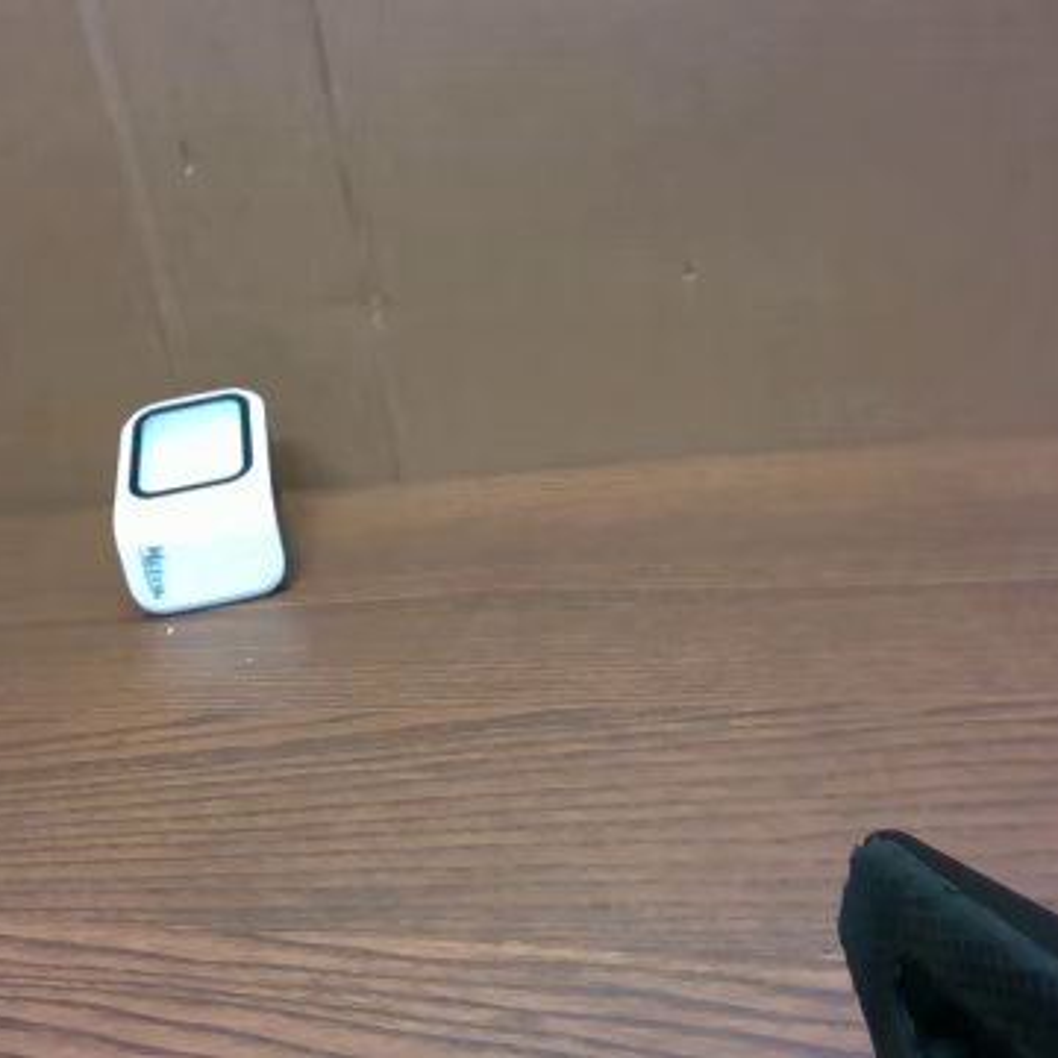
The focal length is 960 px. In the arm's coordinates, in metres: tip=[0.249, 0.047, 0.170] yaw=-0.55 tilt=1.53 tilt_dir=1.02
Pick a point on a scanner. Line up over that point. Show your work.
Scanner: at (195, 504)
Where the gripper would land: below the image
Error right in the image ≈ -0.134 m
Error up in the image ≈ 0.406 m
Image right, in the arm's axes = (cos(yaw), sin(yaw)) = (cos(-0.55), sin(-0.55)) = (0.853, -0.523)
Image up, in the arm's axes = (-sin(yaw), cos(yaw)) = (0.523, 0.853)
Move = error right × image right + error up × image up = -0.134 × (0.853, -0.523) + 0.406 × (0.523, 0.853) = (0.098, 0.416) m
Target = tip + move = (0.249, 0.047) + (0.098, 0.416) = (0.347, 0.463) m
Distance to move = √(0.098² + 0.416²) = 0.427 m
Lined up before the move (within 0.02 m)? 0.427 ≥ 0.02, so no
